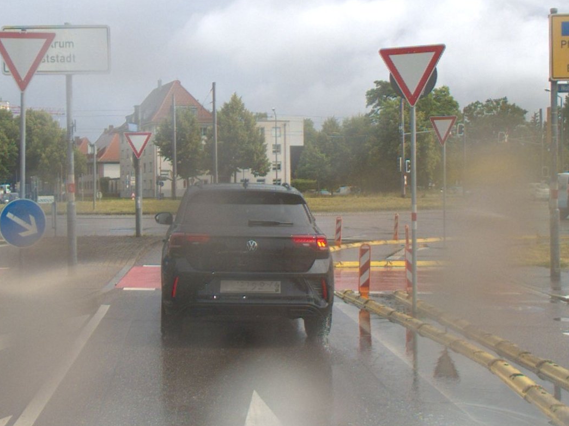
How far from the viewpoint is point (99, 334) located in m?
8.92

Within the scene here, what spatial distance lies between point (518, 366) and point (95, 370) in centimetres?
354

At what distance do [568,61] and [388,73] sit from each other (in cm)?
547

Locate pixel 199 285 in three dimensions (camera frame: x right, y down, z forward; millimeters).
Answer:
(-807, 658, 8352)

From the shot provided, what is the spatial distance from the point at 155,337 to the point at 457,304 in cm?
474

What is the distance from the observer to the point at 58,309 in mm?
10471

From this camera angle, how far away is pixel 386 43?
11.7 meters

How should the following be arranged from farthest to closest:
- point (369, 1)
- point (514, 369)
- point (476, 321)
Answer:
point (369, 1) > point (476, 321) > point (514, 369)

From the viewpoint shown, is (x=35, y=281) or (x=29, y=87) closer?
(x=29, y=87)

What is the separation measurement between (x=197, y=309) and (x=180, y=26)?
7871 mm

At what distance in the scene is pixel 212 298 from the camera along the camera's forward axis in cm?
830

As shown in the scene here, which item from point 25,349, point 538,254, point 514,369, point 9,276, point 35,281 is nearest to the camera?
point 514,369

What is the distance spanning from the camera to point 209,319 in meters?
8.34

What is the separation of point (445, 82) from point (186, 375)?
5.47 meters

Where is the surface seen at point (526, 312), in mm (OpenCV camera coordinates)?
(2961, 1157, 11173)

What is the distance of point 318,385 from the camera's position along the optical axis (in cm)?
842

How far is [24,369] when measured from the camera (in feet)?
23.4

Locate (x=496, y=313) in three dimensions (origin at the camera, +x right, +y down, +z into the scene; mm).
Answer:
(2786, 1263, 11987)

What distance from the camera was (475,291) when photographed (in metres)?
13.7

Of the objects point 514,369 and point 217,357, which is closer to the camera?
point 514,369

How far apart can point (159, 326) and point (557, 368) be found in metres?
3.54

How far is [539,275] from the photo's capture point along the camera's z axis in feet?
51.8

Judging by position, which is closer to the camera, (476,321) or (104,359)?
(104,359)
